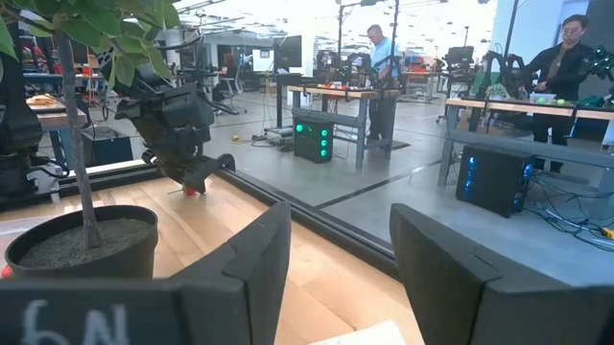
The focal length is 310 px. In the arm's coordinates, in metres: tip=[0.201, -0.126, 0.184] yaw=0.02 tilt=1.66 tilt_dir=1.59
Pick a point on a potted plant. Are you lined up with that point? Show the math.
Potted plant: pixel (97, 242)
Where the gripper would land if lowered vertically: below the picture
Offset right in the picture ≈ -0.225 m
Offset up in the picture ≈ 0.181 m
Picture right, in the arm's axes = (cos(yaw), sin(yaw)) = (cos(0.02), sin(0.02)) = (1.000, 0.020)
Picture up, in the arm's axes = (-sin(yaw), cos(yaw)) = (-0.020, 1.000)
Move = offset right · picture right + offset up · picture up = -0.225 · (1.000, 0.020) + 0.181 · (-0.020, 1.000) = (-0.229, 0.176) m
New position = tip + move = (0.201, -0.126) + (-0.229, 0.176) = (-0.028, 0.050) m
Distance to move = √((-0.229)² + 0.176²) = 0.289 m
Lined up (within 0.02 m)? 0.289 ≥ 0.02, so no
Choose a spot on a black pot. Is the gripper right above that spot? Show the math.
Black pot: pixel (129, 264)
Where the gripper would land if lowered vertically: below the picture
Offset right in the picture ≈ -0.182 m
Offset up in the picture ≈ 0.159 m
Picture right, in the arm's axes = (cos(yaw), sin(yaw)) = (cos(0.02), sin(0.02)) = (1.000, 0.020)
Picture up, in the arm's axes = (-sin(yaw), cos(yaw)) = (-0.020, 1.000)
Move = offset right · picture right + offset up · picture up = -0.182 · (1.000, 0.020) + 0.159 · (-0.020, 1.000) = (-0.185, 0.155) m
New position = tip + move = (0.201, -0.126) + (-0.185, 0.155) = (0.016, 0.029) m
Distance to move = √((-0.185)² + 0.155²) = 0.241 m
Lined up (within 0.02 m)? 0.241 ≥ 0.02, so no
